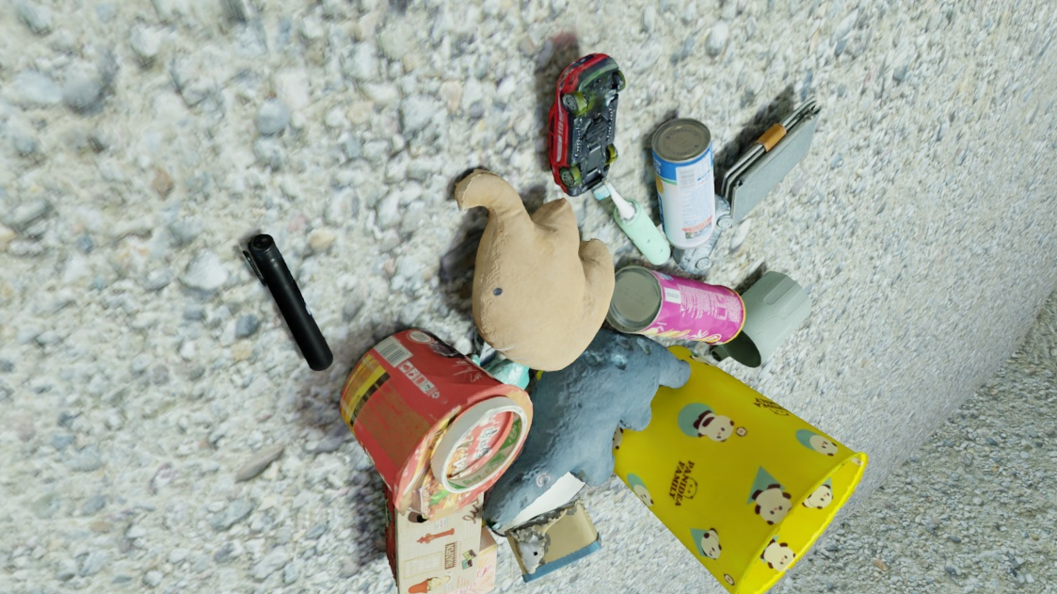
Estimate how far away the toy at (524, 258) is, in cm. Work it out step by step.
Edge pixels: (510, 184), (510, 360)
Physical size parallel to the image plane ≈ 14.8 cm
Size in the image = 360 − 184 = 176 px
Focal length ≈ 860 px
Distance from the camera = focal length × physical size / size in the image = 860 × 14.8 / 176 = 72.3 cm
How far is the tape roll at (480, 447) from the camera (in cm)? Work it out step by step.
Edge pixels: (437, 480), (522, 407)
Physical size parallel to the image plane ≈ 8.6 cm
Size in the image = √((522 − 437)² + (480 − 407)²) = 112 px
Distance from the camera = focal length × physical size / size in the image = 860 × 8.6 / 112 = 66.0 cm
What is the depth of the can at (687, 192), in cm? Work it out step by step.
Edge pixels: (677, 118), (693, 248)
Physical size parallel to the image plane ≈ 12.5 cm
Size in the image = √((693 − 677)² + (248 − 118)²) = 131 px
Distance from the camera = focal length × physical size / size in the image = 860 × 12.5 / 131 = 82.1 cm
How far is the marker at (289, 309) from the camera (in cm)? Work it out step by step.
Edge pixels: (252, 236), (329, 367)
Physical size parallel to the image plane ≈ 10.6 cm
Size in the image = √((329 − 252)² + (367 − 236)²) = 152 px
Distance from the camera = focal length × physical size / size in the image = 860 × 10.6 / 152 = 60.0 cm
